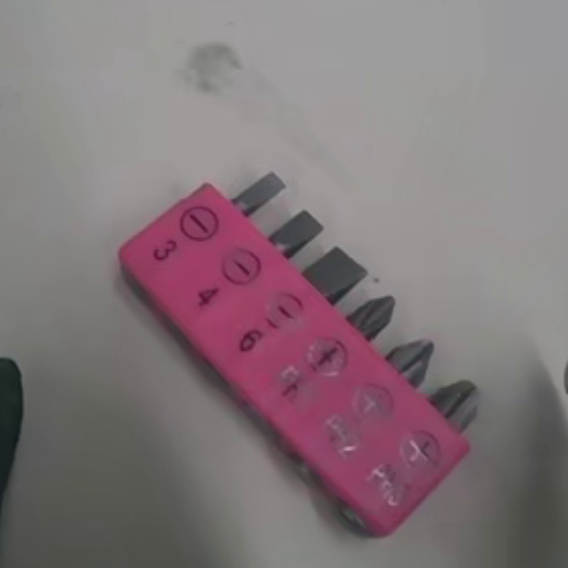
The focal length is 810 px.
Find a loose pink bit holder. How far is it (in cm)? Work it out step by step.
Location: (291, 353)
Opposite edges: (181, 201), (435, 483)
Span in pixels = sqrt((435 - 181)**2 + (483 - 201)**2) = 380 px
Real span ~ 4.8 cm
Distance from the camera = focal length * real span / span in pixels = 810 * 4.8 / 380 = 10.2 cm
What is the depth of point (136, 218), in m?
0.116
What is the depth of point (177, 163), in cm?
12.0
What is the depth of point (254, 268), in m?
0.104
